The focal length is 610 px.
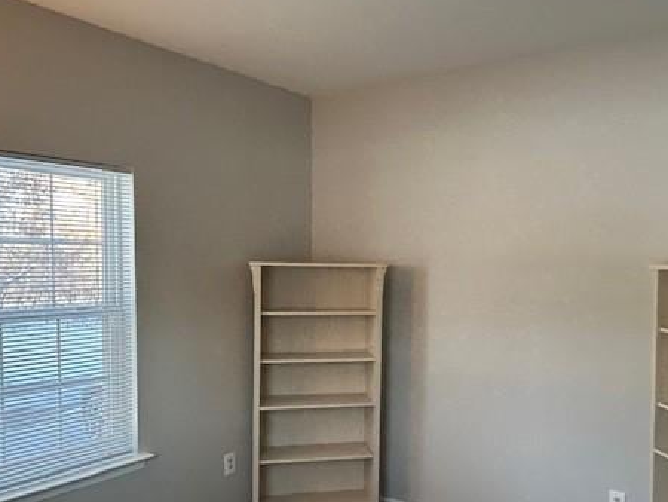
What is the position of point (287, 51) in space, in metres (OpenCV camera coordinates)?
(-0.23, -1.00, 3.16)

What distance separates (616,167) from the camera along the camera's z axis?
2.85 meters

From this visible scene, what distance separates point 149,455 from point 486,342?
6.10ft

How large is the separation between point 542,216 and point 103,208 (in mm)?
2165

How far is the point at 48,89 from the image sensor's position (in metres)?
2.75

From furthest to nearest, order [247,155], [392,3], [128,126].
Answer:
[247,155], [128,126], [392,3]

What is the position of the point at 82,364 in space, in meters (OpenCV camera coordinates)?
(-1.15, 0.53, 2.86)

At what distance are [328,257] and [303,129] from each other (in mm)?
836

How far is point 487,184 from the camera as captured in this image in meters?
3.29

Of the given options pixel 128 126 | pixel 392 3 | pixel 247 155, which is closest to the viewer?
pixel 392 3

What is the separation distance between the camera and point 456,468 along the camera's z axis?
11.1ft

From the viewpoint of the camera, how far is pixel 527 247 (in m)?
3.14

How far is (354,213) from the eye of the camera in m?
3.84

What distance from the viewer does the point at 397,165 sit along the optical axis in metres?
3.67

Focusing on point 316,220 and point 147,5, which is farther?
point 316,220

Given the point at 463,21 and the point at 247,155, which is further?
the point at 247,155

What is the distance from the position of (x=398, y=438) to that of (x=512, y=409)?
0.79 m

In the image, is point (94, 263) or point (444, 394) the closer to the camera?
point (94, 263)

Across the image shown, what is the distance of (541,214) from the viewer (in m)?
3.09

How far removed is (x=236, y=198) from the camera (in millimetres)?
3548

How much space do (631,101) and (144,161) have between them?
2.37m

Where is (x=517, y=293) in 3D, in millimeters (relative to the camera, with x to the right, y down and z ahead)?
(987, 227, 3172)

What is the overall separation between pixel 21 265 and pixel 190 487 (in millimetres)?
1480
